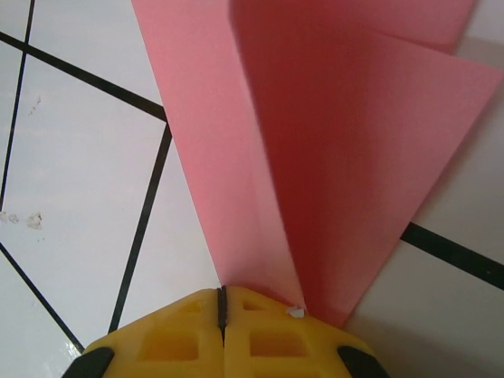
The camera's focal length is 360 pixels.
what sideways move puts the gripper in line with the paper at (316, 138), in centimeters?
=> right 1.9 centimeters
